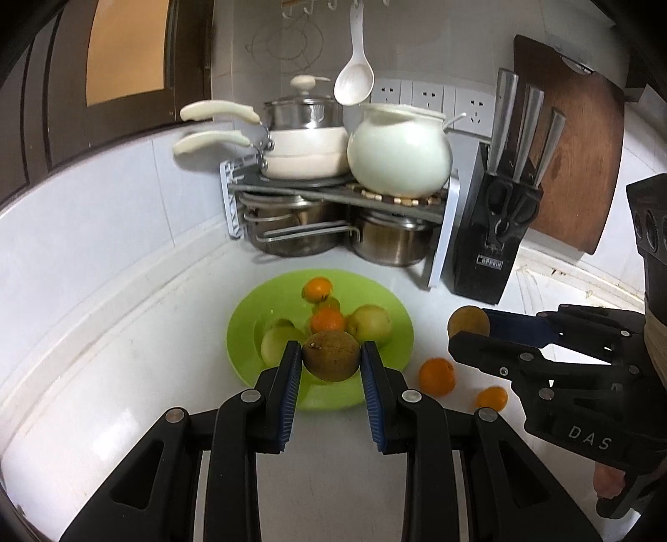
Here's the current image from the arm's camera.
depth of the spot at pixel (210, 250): 0.463 metres.
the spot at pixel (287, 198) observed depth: 0.375 metres.
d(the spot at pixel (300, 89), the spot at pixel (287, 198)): 0.204 metres.
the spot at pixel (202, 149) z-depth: 0.377 metres.
